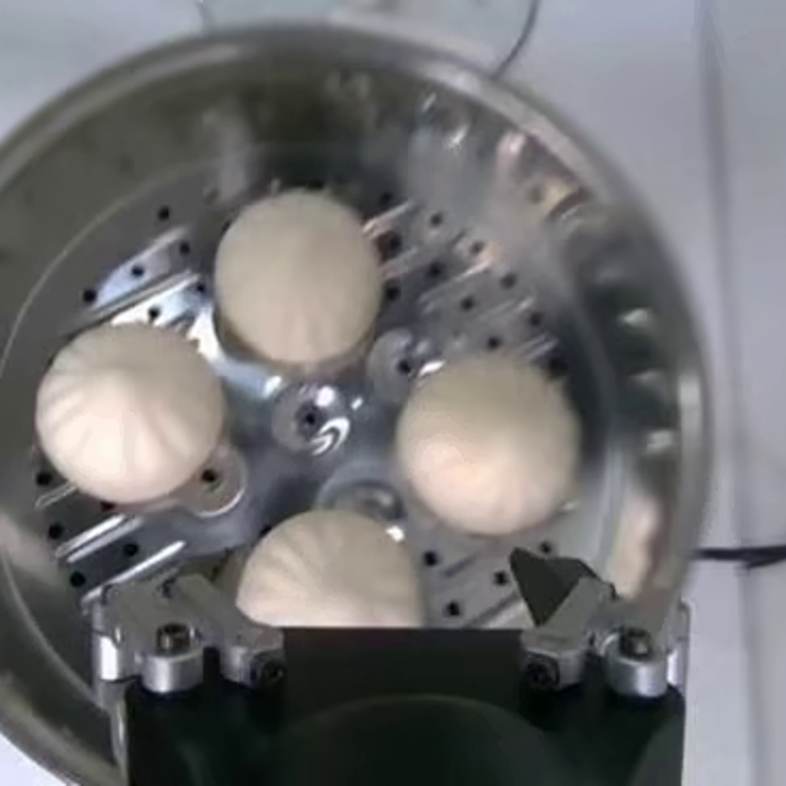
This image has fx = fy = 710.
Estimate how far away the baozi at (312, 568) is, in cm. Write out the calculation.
True size ≈ 6.8 cm
Endpoints: (242, 568), (417, 568)
Apparent size = 417 − 242 = 175 px
Depth = focal length × true size ÷ apparent size = 710 × 6.8 ÷ 175 = 27.6 cm
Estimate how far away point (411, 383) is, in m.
0.325
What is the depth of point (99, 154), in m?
0.305
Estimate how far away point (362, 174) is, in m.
0.351
